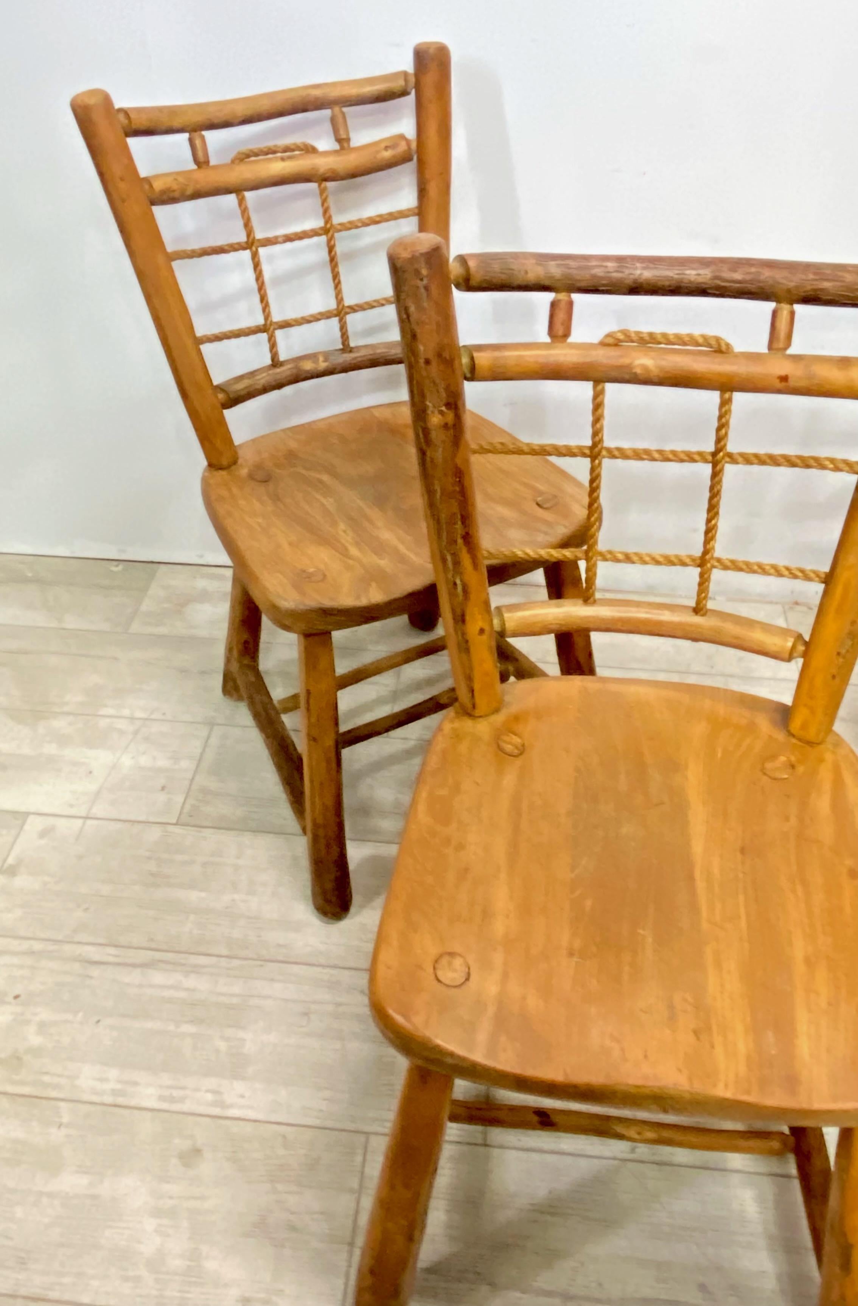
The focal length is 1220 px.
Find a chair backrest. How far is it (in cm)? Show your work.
Location: (264, 175)
Opposite edges: (158, 324), (444, 46)
Size in pixels = sqrt((444 - 158)^2 + (324 - 46)^2) = 399 px
Real size: about 41.8 cm
Distance = focal length * real size / size in pixels = 1220 * 41.8 / 399 = 127.8 cm
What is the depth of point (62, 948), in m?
1.413
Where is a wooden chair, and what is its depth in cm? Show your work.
Location: (340, 468)
Opposite edges: (255, 95), (346, 912)
Size in pixels = sqrt((346 - 255)^2 + (912 - 95)^2) = 822 px
Real size: about 87.1 cm
Distance = focal length * real size / size in pixels = 1220 * 87.1 / 822 = 129.3 cm
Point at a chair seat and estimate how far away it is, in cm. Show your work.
Location: (367, 516)
Opposite edges: (216, 529), (584, 495)
Size in pixels = sqrt((584 - 216)^2 + (529 - 495)^2) = 370 px
Real size: about 39.1 cm
Distance = focal length * real size / size in pixels = 1220 * 39.1 / 370 = 128.9 cm
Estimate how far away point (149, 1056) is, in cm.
131.9
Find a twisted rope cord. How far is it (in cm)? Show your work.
Location: (665, 456)
Opposite edges: (471, 451), (853, 474)
Size in pixels = sqrt((853 - 471)^2 + (474 - 451)^2) = 383 px
Real size: about 31.1 cm
Distance = focal length * real size / size in pixels = 1220 * 31.1 / 383 = 99.1 cm
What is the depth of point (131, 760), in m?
1.627
